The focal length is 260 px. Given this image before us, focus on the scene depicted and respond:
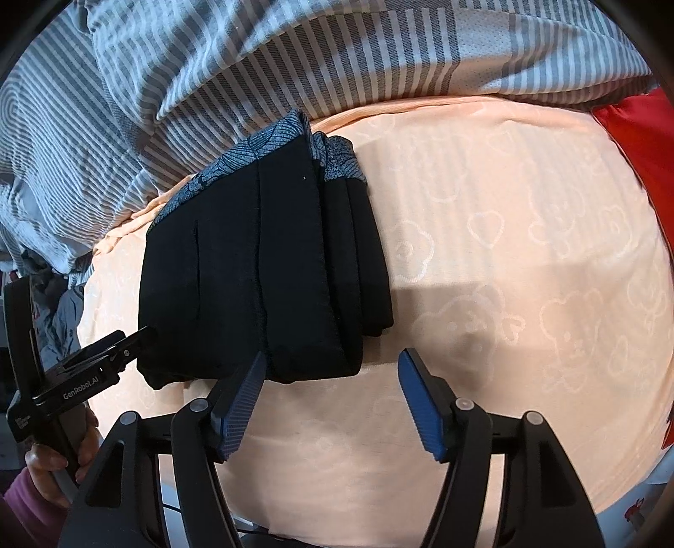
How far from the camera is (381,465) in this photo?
157 millimetres

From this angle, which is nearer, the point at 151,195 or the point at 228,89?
the point at 228,89

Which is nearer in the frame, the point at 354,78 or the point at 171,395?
the point at 354,78

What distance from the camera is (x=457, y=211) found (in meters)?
0.178

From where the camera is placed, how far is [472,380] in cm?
15.0

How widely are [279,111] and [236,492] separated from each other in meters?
0.387

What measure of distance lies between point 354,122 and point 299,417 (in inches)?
10.94

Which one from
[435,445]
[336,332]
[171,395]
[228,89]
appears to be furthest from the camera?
[171,395]

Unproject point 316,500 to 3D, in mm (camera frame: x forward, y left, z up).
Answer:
(167, 14, -183)

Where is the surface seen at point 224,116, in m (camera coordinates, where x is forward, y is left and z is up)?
(0.204, 0.107, 0.167)

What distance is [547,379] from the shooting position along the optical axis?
12.9cm

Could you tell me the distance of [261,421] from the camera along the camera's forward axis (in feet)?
0.644

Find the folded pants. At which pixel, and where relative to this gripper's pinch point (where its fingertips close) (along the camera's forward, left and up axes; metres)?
[253,273], offset (0.028, 0.050, 0.044)

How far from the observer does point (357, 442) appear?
16.8 centimetres

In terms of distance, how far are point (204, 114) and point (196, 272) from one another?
6.32 inches

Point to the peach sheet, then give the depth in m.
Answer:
(506, 253), 0.158 m

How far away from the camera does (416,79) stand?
17.1 centimetres

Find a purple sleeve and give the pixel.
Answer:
[25, 497]

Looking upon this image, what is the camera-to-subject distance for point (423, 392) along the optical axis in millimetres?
81

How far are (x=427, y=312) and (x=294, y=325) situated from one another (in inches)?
3.60
